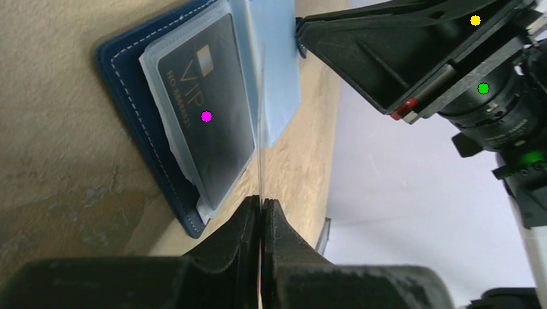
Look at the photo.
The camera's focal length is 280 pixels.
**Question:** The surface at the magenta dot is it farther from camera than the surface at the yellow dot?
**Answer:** no

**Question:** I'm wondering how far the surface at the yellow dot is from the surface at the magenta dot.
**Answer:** roughly 16.5 cm

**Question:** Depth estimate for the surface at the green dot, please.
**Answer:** roughly 19.0 cm

